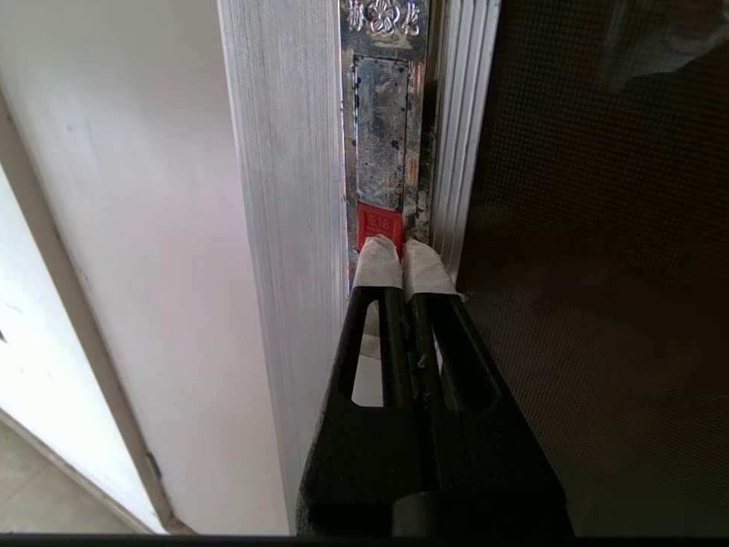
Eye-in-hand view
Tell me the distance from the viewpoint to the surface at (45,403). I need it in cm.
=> approx. 110 cm
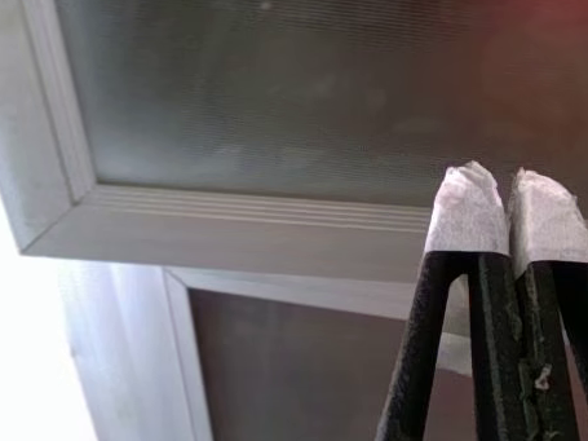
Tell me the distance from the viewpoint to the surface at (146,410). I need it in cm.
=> approx. 46 cm
